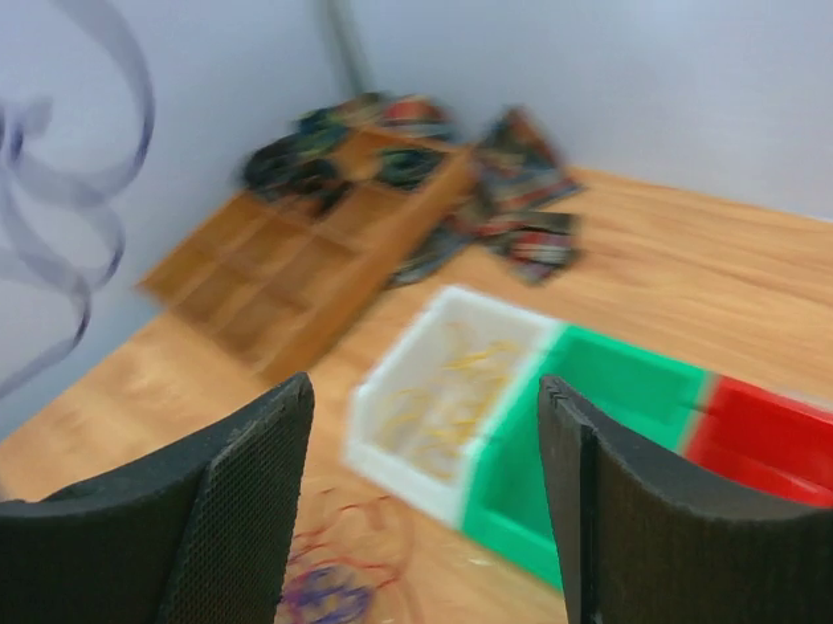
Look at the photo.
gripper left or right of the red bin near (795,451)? Left.
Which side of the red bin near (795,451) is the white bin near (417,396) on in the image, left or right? Left.
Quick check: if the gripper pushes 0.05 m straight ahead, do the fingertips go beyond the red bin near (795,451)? Nope.
